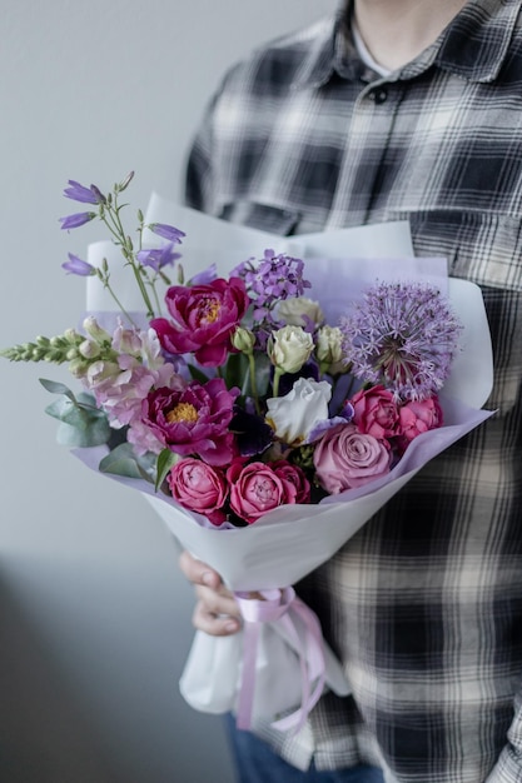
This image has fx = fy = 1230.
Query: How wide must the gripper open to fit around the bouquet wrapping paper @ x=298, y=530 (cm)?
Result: Approximately 29.8cm
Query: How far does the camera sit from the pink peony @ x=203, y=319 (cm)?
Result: Approximately 101.5cm
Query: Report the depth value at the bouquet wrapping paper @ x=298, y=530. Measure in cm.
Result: Approximately 106.2cm
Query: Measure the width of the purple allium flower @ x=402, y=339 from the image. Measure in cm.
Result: Approximately 10.1cm
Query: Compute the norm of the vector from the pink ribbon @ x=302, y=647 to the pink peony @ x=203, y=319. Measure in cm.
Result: Approximately 39.4cm
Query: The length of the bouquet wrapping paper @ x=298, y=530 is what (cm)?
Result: Approximately 47.4cm
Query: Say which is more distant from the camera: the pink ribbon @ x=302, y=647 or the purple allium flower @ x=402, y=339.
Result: The pink ribbon
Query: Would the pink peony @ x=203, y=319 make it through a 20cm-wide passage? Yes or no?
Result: Yes
